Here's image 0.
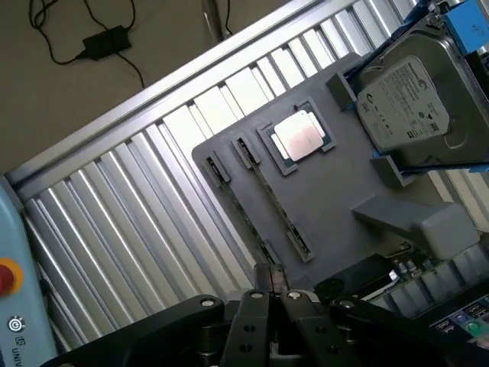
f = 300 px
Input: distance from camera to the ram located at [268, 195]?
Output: 321 millimeters
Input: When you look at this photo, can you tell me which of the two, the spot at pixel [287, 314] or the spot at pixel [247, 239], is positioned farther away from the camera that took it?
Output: The spot at pixel [247, 239]
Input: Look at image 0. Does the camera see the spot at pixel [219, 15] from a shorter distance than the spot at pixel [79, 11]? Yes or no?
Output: Yes
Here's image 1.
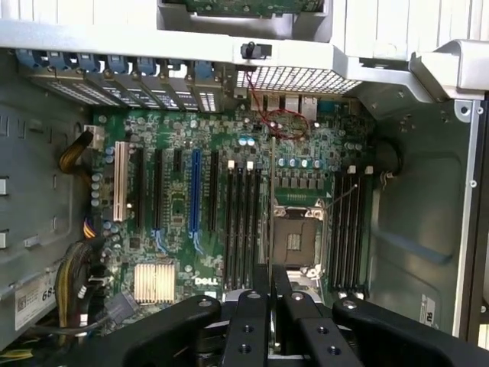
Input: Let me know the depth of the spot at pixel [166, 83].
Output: 235 millimeters
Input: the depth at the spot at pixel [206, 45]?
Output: 187 millimeters
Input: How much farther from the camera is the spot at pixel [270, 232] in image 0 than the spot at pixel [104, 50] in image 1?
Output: 140 millimeters
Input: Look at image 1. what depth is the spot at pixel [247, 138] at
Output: 342 millimeters
